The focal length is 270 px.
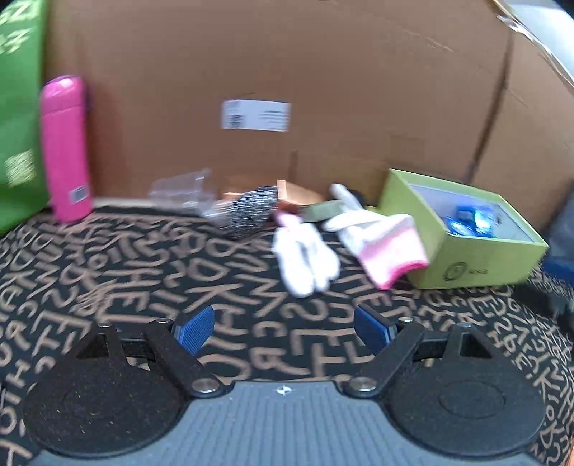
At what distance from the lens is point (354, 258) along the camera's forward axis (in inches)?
12.65

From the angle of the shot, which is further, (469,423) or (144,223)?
(144,223)

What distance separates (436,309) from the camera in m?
0.268

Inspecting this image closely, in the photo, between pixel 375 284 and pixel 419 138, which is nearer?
pixel 375 284

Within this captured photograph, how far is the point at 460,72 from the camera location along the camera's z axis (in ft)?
0.898

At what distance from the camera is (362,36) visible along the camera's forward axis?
0.821ft

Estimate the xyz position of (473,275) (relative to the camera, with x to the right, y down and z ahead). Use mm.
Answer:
(253, 44, 288)

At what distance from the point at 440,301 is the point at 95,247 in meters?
0.418

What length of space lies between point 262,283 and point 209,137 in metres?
0.200

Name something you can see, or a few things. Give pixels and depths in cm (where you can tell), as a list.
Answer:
- green bag (18, 108)
- large cardboard box wall (287, 72): 27.8 cm
- dark bristly brush (248, 212): 30.0 cm
- clear plastic wrapper (183, 190)
- lime green box (466, 258): 26.4 cm
- pink bottle (65, 151): 23.7 cm

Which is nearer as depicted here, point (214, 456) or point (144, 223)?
point (214, 456)

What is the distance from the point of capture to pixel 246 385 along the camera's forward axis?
0.059 metres

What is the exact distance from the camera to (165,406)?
0.046 meters

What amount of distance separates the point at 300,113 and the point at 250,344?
27.6 centimetres

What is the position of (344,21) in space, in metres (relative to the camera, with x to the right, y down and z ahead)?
(0.076, -0.273, 0.237)

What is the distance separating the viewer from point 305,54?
265 mm

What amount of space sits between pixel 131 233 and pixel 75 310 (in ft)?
0.411

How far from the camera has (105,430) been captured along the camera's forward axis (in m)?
0.034
